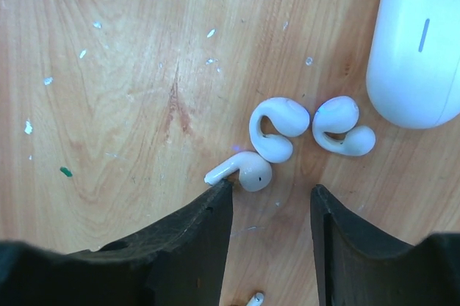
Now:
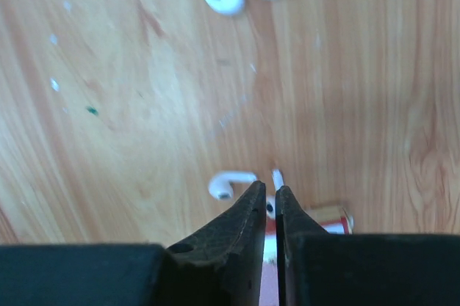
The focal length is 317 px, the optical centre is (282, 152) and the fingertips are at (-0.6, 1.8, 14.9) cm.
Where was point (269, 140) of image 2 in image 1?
[261, 273]
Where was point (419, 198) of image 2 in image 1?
out of view
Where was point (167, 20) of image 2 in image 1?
[201, 119]
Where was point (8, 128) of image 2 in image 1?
out of view
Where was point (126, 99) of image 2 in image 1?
[113, 176]
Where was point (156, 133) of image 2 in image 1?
[136, 221]
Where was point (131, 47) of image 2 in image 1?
[145, 130]
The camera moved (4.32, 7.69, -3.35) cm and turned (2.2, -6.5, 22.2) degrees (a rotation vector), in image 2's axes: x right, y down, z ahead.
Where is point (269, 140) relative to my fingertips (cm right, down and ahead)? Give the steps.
In image 1: (261, 273)
Lens distortion: small
Corrected for the turn = (261, 273) rotated by (-2.2, 6.5, -22.2) degrees = (347, 280)
Shift in y = 280 − 140 = 140 px
Pixels from centre = 280 − 152 = 128 px
Depth = (focal length × move down − pixels from centre × move ahead) / shift = (317 × 7.69 − 128 × (-3.35)) / 140 = (2437.73 − (-428.8)) / 140 = 2866.53 / 140 = 20.5 cm
Right of the camera = (x − centre x) × depth / focal length = (269 − 282) × 20.5 / 317 = -0.8 cm
Down from the camera = (y − centre y) × depth / focal length = (140 − 152) × 20.5 / 317 = -0.8 cm
From the fingertips = (right, down, depth) − fingertips = (-0.8, -0.8, 20.5) − (-0.6, 1.8, 14.9) = (-0.2, -2.6, 5.6) cm
Would closing now pinch that exact spot? no
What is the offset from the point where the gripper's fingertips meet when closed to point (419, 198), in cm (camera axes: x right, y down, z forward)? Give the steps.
In image 1: out of view, so can't triangulate
Estimated depth ≈ 22.0 cm
Right of the camera = (x − centre x) × depth / focal length = (419 − 282) × 22.0 / 317 = 9.5 cm
Down from the camera = (y − centre y) × depth / focal length = (198 − 152) × 22.0 / 317 = 3.2 cm
From the fingertips = (right, down, depth) − fingertips = (9.5, 3.2, 22.0) − (-0.6, 1.8, 14.9) = (10.1, 1.4, 7.1) cm
Would closing now pinch that exact spot? no
